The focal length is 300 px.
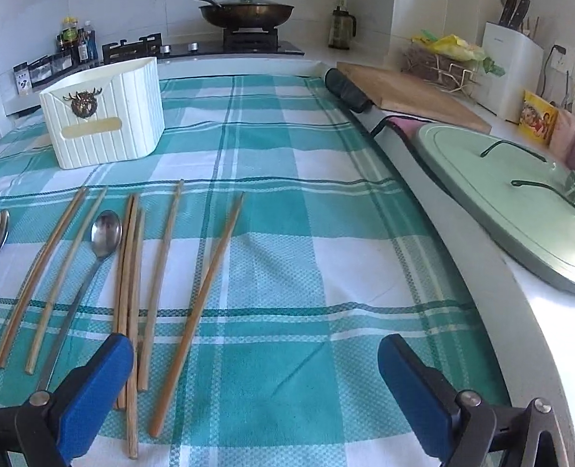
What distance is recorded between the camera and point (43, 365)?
144mm

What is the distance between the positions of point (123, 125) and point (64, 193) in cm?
11.8

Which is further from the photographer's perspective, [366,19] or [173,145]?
[366,19]

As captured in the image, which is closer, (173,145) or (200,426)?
(200,426)

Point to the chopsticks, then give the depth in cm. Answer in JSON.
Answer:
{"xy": [206, 290], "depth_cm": 21.6}

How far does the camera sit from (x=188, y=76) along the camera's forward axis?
0.685 m

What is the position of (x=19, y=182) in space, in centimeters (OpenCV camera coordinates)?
(-41.3, -8.9, 31.8)

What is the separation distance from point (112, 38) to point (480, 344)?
156.9 cm

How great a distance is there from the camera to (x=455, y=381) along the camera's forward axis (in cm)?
16.6

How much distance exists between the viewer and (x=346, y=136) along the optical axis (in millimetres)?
436

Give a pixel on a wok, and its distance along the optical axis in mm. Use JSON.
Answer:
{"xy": [245, 12], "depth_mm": 727}

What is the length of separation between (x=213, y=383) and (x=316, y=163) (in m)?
0.289

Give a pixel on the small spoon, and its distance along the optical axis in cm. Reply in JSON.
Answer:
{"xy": [105, 234], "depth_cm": 23.0}

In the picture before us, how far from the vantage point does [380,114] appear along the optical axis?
386 millimetres

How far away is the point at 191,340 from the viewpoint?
183 millimetres

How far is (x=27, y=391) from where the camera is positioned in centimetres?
12.5

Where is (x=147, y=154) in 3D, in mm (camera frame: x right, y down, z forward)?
(-192, -112, 371)

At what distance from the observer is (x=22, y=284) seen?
0.191m

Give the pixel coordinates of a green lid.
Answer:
(516, 203)

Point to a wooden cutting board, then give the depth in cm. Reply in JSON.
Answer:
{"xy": [409, 94], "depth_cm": 43.4}

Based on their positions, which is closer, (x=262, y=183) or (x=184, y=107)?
(x=262, y=183)

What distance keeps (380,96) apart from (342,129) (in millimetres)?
90
